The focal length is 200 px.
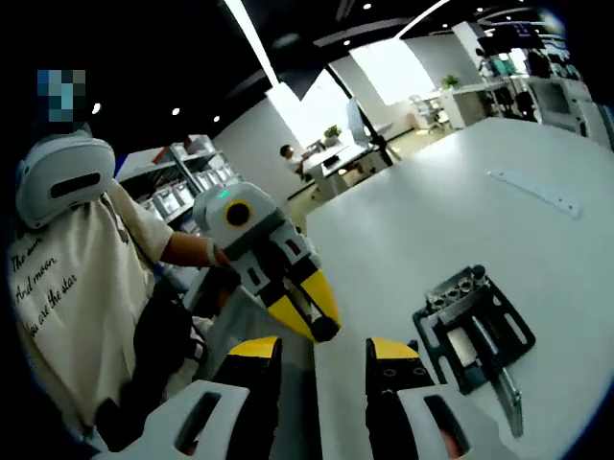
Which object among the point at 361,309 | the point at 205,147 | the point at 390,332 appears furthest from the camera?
the point at 205,147

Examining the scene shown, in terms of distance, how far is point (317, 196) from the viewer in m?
3.869

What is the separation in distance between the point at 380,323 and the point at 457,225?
260mm

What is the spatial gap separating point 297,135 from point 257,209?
431.7cm

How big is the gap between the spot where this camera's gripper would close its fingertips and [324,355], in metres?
0.222

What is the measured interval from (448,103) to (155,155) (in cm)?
477.4

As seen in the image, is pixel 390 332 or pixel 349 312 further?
pixel 349 312

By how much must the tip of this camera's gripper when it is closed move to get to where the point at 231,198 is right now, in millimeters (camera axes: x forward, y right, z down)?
(55, -86, -104)

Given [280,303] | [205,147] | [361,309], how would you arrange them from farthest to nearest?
[205,147], [361,309], [280,303]

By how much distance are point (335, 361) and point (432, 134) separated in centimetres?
433.2

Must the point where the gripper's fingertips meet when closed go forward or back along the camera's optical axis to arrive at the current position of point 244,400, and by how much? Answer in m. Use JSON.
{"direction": "back", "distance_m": 0.076}

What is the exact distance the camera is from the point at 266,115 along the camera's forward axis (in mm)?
3613

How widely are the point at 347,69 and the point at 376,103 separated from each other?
3.316 ft

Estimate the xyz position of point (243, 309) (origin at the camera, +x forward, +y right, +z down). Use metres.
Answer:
(0.337, -0.133, 0.120)

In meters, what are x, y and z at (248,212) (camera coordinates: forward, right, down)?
(0.193, -0.067, -0.030)

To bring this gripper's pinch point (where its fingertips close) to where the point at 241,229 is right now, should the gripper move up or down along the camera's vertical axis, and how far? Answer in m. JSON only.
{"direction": "up", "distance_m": 0.075}

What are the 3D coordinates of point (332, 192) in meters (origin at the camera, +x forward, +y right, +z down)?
(2.693, 0.209, -0.686)

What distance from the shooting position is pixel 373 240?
0.490 m

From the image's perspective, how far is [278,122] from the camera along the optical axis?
370.3cm

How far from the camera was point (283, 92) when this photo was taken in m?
3.326

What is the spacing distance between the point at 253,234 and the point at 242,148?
4.600 m

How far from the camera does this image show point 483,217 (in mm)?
321

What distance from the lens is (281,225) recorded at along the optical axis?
22.4 cm

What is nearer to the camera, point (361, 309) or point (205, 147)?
point (361, 309)

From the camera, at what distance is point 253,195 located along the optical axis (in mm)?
188

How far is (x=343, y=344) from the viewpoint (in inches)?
12.08
